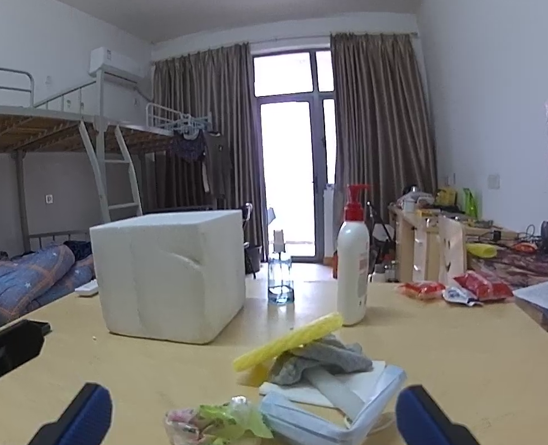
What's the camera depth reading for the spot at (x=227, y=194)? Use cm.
392 centimetres
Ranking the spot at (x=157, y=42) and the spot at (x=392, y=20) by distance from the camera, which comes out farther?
The spot at (x=157, y=42)
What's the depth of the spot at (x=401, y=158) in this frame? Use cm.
353 centimetres
